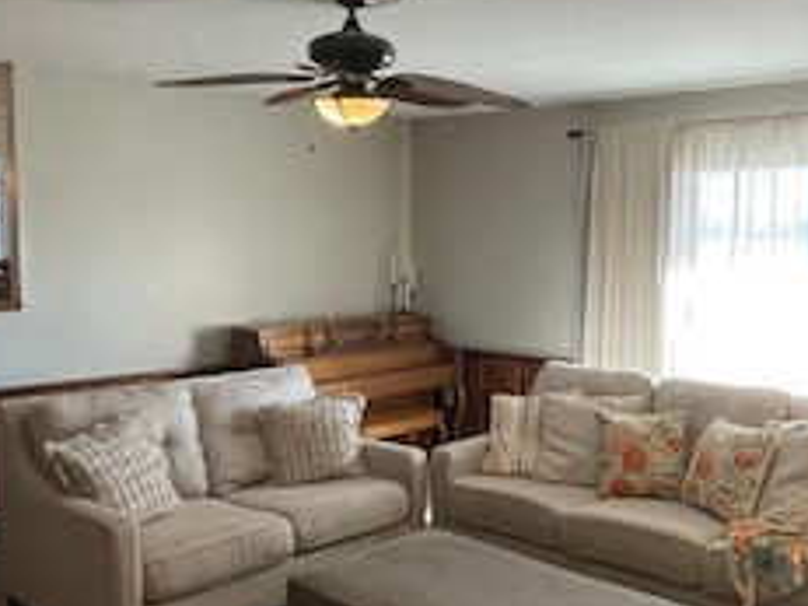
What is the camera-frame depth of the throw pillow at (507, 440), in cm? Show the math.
Opposite edges: (517, 395), (507, 476)
Actual span across the view ≈ 37.4 cm
Apparent span = √((517 − 507)² + (476 − 395)²) = 82 px
Focal length ≈ 910 px
Depth = focal length × actual span ÷ apparent span = 910 × 37.4 ÷ 82 = 415.0 cm
